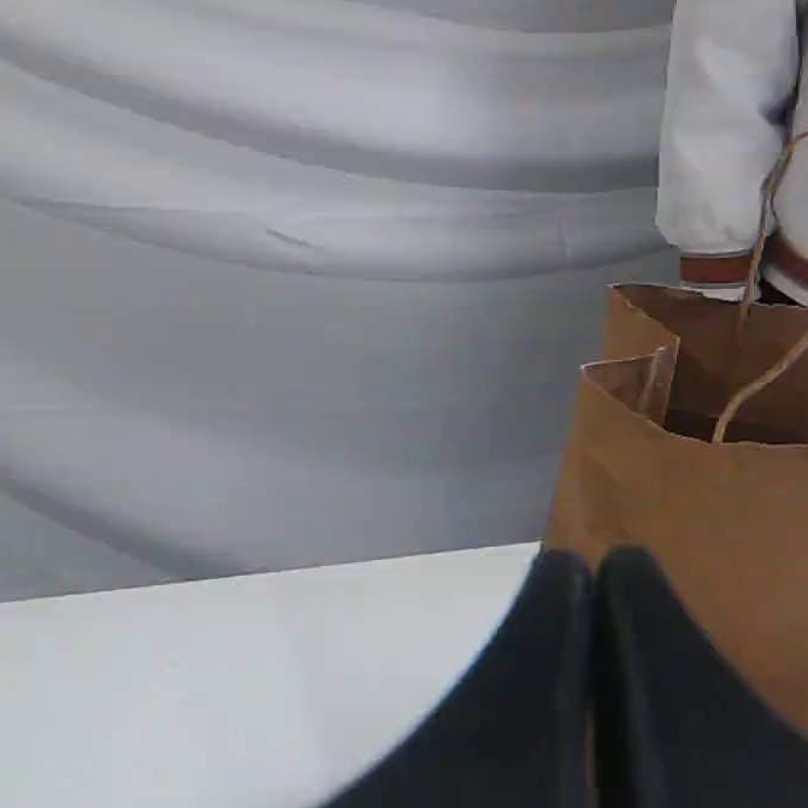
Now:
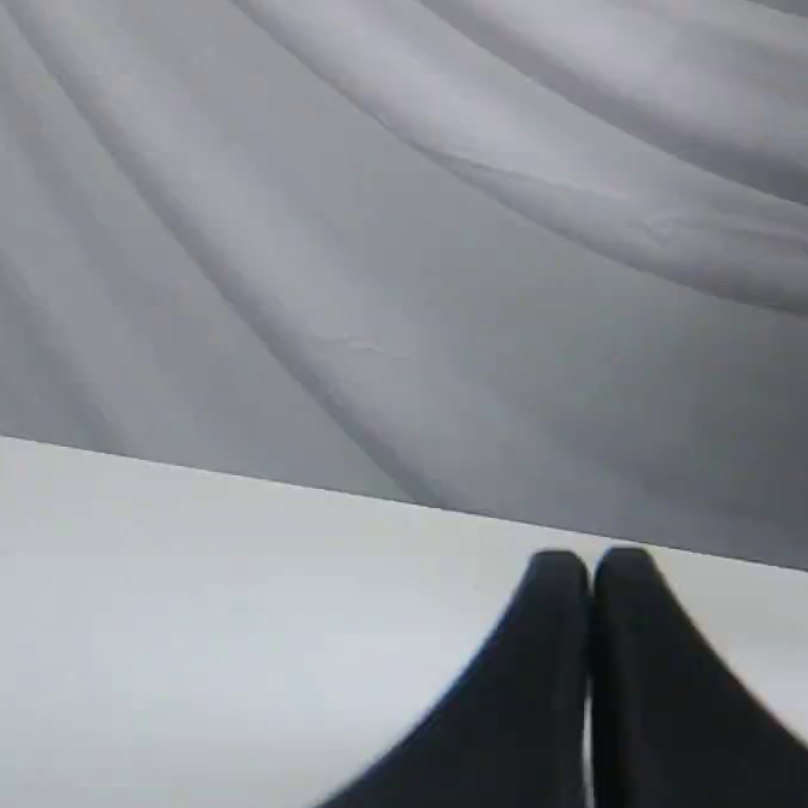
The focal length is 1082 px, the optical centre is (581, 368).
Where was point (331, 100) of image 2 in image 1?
out of view
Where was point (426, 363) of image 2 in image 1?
[88, 411]
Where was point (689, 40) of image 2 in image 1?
[281, 48]
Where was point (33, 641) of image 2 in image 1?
out of view
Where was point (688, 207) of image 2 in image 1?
[321, 207]
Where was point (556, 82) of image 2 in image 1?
[154, 110]
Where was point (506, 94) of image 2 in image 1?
[103, 130]
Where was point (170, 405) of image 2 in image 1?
out of view
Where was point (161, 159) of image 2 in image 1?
out of view
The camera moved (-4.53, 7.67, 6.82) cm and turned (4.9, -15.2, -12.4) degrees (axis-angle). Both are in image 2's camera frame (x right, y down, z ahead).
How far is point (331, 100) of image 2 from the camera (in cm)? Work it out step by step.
Same point in image 1: out of view, so can't triangulate
Depth: about 108.7 cm
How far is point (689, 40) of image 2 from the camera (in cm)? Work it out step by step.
Same point in image 1: (281, 48)
Lens distortion: small
Without the rotation = (281, 48) rotated by (-4.9, 15.2, 12.4) degrees = (638, 130)
Disparity in y = 130 - 40 = 90 px
Pixels from centre = 130 - 368 = -238 px
Depth = (focal length * move down - pixels from centre * move ahead) / disparity = (1082 * 7.67 - (-238) * 6.82) / 90 = (8298.94 - (-1623.16)) / 90 = 9922.1 / 90 = 110.2 cm
